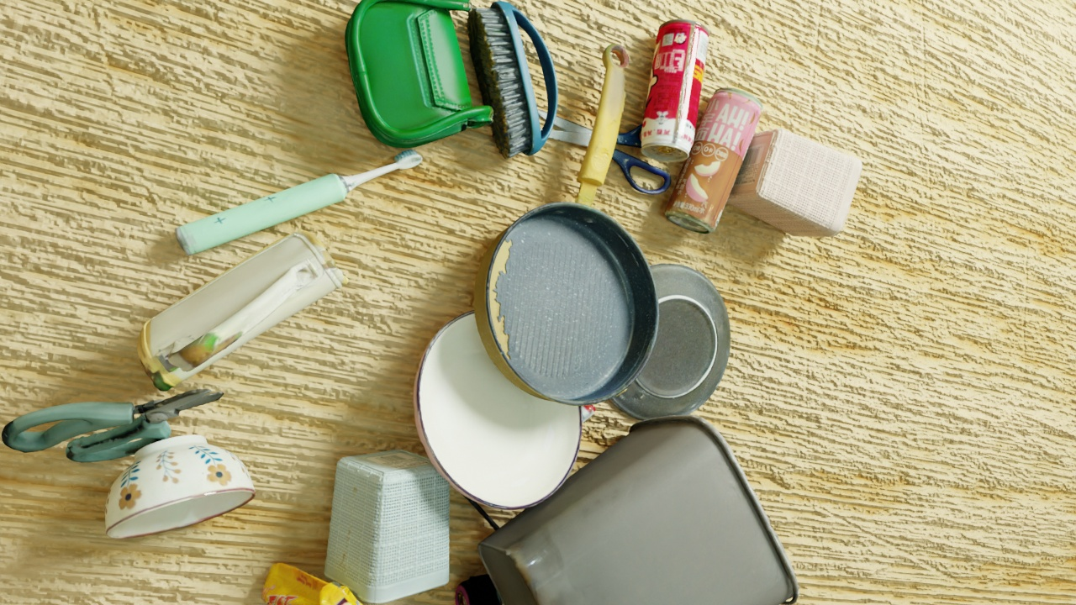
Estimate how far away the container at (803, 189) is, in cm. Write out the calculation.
Edges: (742, 164), (850, 206)
Physical span ≈ 12.7 cm
Span in pixels = √((850 - 742)² + (206 - 164)²) = 116 px
Focal length ≈ 770 px
Distance = focal length × physical span / span in pixels = 770 × 12.7 / 116 = 84.3 cm
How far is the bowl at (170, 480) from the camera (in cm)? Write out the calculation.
Edges: (104, 517), (250, 475)
Physical span ≈ 12.6 cm
Span in pixels = √((250 - 104)² + (517 - 475)²) = 152 px
Distance = focal length × physical span / span in pixels = 770 × 12.6 / 152 = 63.8 cm
